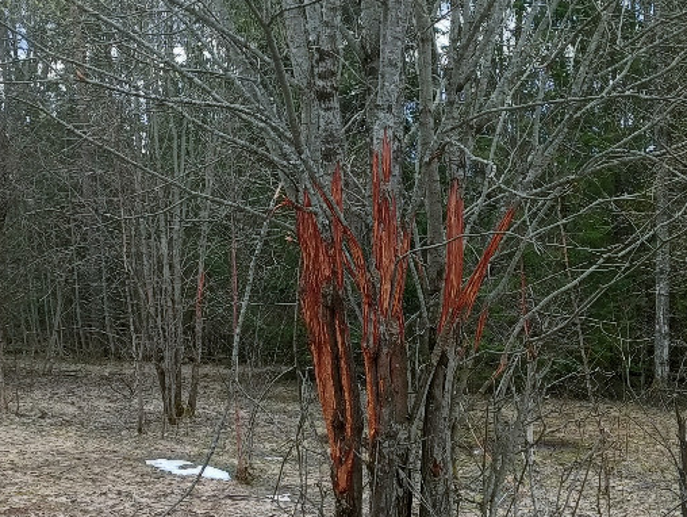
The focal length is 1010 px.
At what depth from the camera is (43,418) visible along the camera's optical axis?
38.6 ft

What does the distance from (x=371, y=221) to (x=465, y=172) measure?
0.55 metres

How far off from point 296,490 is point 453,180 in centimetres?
450

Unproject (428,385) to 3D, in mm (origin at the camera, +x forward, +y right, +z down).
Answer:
(4015, 332, 499)

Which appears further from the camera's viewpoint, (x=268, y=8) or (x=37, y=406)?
(x=37, y=406)

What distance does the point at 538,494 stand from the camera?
830cm

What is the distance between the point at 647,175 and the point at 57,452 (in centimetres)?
668

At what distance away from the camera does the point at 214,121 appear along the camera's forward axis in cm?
864

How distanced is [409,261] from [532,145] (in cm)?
74

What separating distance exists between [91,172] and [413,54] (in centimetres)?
726

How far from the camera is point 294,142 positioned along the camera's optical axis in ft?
11.8

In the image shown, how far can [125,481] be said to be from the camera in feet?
27.2

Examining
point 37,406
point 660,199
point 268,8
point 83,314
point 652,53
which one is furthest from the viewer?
point 83,314

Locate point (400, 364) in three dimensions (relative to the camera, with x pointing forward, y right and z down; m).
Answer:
(3.91, 0.22, 0.41)

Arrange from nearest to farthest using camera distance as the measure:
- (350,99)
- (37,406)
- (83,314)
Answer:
(350,99) < (37,406) < (83,314)

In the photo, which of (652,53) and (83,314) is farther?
(83,314)

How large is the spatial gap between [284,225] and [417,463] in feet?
9.58

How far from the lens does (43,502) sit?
7.30 m

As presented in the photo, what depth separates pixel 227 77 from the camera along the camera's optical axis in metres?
3.91

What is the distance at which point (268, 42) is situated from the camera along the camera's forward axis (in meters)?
3.31

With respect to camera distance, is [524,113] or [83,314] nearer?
[524,113]

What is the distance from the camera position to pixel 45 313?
1917 cm

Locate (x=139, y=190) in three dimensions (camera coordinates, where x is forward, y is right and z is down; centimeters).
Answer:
(965, -196, -66)
